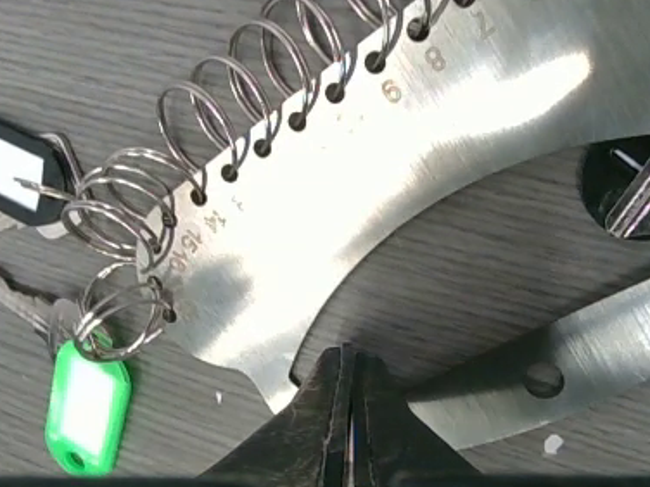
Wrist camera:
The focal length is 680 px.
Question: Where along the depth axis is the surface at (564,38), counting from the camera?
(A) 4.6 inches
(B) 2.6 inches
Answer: (A) 4.6 inches

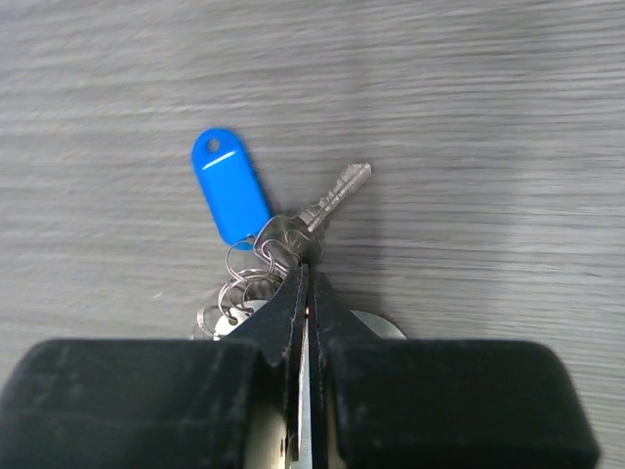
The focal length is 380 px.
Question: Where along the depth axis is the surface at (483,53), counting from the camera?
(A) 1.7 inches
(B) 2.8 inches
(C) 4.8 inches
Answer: (C) 4.8 inches

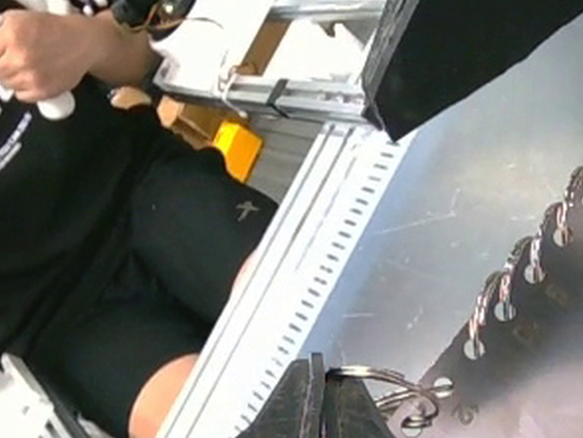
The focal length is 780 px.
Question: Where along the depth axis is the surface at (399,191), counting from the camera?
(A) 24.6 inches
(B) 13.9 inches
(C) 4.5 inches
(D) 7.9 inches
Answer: (A) 24.6 inches

